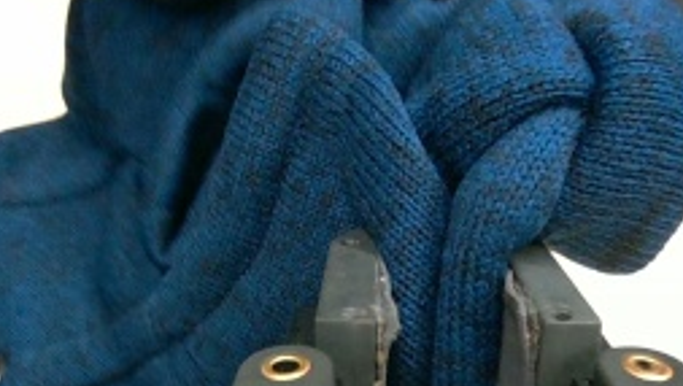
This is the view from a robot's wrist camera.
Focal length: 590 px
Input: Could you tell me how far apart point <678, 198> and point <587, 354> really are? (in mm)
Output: 33
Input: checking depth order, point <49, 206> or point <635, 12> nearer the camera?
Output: point <635, 12>
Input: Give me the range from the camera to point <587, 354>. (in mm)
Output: 71
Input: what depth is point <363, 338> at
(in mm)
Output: 74
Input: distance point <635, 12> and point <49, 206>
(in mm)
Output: 185
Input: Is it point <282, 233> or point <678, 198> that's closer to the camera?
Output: point <678, 198>
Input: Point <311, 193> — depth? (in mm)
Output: 113
